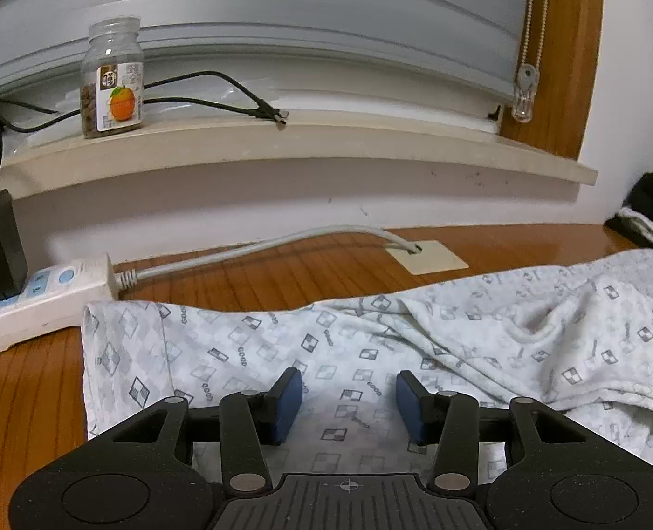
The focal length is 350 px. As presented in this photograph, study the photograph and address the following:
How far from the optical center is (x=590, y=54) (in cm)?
32.1

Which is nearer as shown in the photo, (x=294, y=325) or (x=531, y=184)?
(x=294, y=325)

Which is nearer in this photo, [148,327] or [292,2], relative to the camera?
[148,327]

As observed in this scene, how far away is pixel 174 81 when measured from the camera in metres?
0.26

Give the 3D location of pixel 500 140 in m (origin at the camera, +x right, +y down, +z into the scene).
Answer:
(0.210, -0.158, 0.373)

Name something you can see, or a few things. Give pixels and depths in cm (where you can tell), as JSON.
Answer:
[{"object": "black cable", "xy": [265, 111]}, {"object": "white power strip", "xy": [43, 298]}, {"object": "orange-fruit label", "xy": [111, 99], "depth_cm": 17.6}, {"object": "glossy wooden tabletop", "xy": [15, 396]}, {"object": "pale stone windowsill", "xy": [295, 139], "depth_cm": 23.7}]

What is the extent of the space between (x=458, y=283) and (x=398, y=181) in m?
0.14

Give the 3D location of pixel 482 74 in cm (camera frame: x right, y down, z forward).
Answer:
(20.0, -25.9, 38.0)

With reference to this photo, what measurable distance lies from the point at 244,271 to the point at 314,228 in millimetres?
73

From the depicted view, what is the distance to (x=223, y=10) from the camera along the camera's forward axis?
0.808 feet

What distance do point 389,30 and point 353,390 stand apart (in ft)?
1.18

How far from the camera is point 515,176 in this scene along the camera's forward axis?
0.40m

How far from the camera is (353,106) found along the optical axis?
1.224 feet

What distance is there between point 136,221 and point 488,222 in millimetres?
399

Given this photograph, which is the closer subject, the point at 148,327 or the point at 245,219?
the point at 148,327

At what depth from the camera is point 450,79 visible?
370mm

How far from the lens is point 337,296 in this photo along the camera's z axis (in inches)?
9.74

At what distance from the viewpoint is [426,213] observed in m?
0.37
